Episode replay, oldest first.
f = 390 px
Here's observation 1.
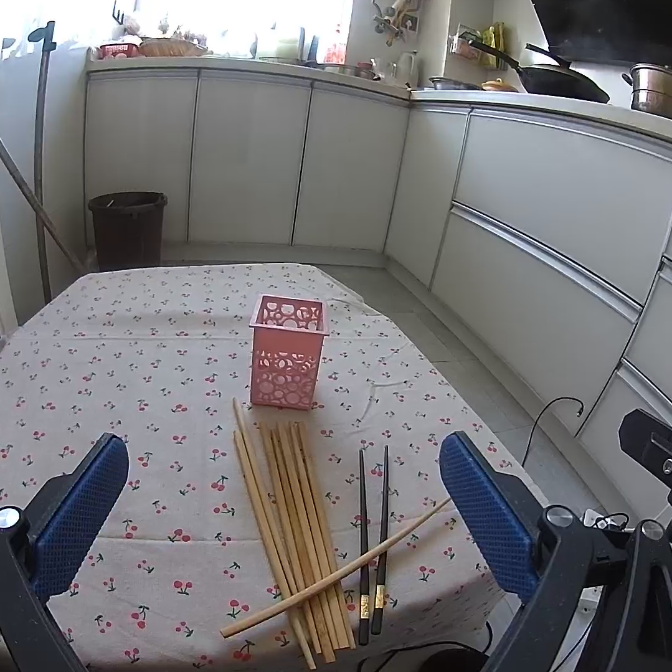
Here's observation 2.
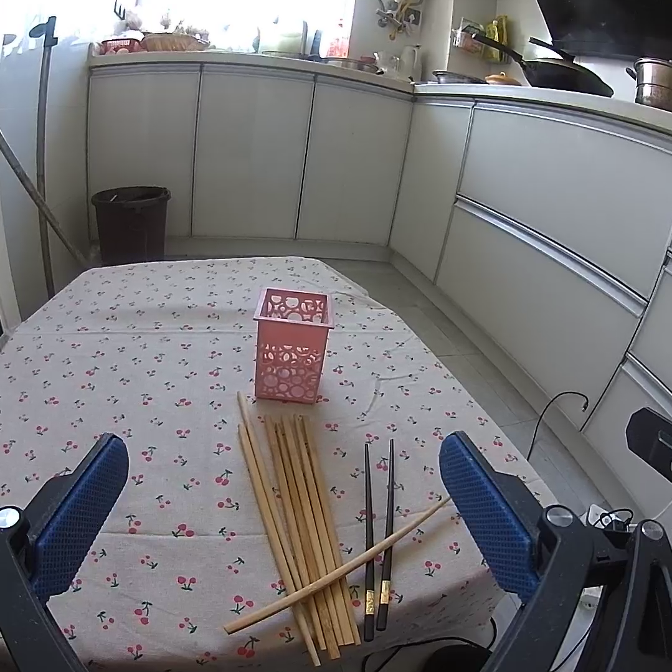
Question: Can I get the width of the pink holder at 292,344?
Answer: 0.07m

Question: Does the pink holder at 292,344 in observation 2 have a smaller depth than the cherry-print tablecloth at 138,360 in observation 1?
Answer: yes

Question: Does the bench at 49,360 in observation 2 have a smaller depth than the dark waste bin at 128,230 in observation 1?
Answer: yes

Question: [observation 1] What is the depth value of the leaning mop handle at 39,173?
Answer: 0.63m

